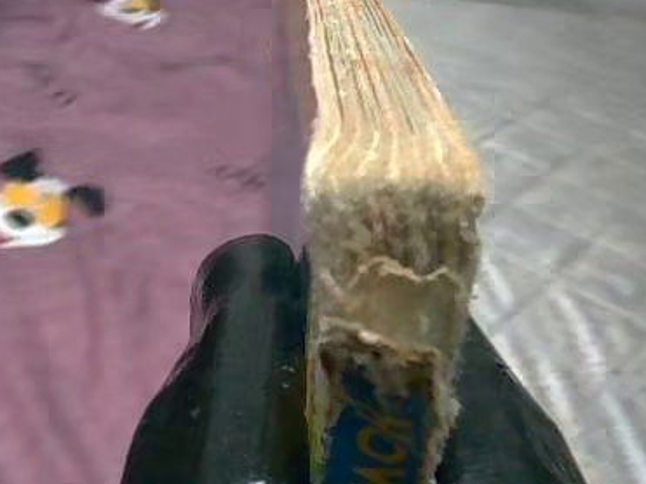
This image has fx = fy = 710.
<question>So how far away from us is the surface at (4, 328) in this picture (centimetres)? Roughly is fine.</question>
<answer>~52 centimetres</answer>
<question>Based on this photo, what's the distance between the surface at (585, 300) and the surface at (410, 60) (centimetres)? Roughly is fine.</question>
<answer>~63 centimetres</answer>
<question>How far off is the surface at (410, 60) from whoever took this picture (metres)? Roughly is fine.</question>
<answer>~0.09 metres</answer>
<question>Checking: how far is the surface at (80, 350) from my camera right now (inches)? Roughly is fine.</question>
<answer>~20 inches</answer>
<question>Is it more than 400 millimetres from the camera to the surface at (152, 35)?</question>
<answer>yes</answer>
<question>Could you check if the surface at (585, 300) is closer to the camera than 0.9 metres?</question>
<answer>yes</answer>
